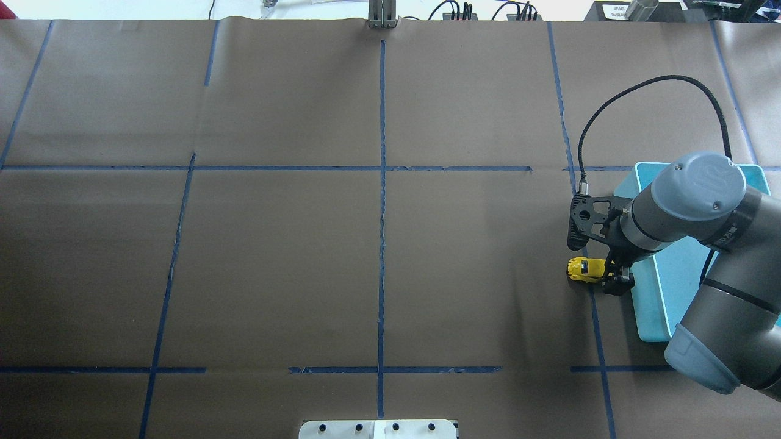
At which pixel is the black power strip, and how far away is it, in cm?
(531, 13), 113.0 cm
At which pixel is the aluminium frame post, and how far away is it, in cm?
(381, 13), 99.0 cm
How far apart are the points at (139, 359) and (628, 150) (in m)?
1.049
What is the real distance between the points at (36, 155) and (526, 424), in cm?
110.1
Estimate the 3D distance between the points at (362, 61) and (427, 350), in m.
0.658
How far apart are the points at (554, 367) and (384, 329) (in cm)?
31.2
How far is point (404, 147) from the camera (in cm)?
91.3
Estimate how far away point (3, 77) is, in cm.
97.2
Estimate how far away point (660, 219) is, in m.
0.502
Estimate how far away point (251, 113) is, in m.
0.940
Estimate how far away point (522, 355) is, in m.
0.766
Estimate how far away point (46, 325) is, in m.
0.768
